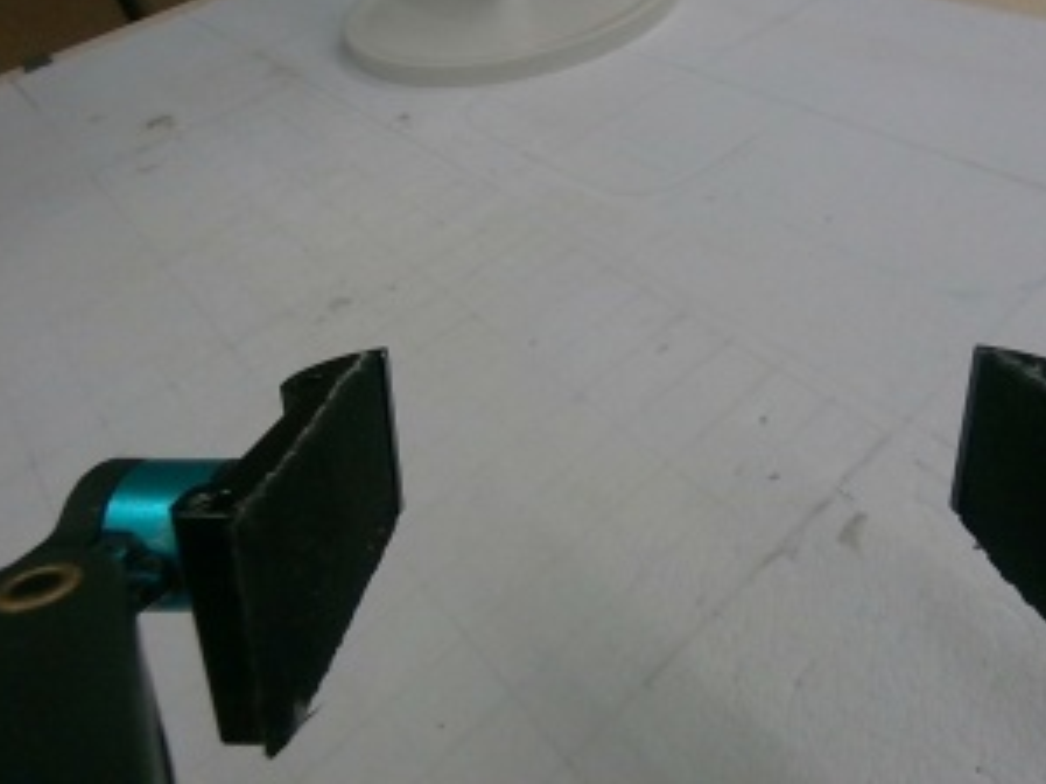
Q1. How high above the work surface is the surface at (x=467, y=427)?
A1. ~0.000 m

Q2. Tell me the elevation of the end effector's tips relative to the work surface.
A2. ~0.087 m

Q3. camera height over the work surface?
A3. ~0.172 m

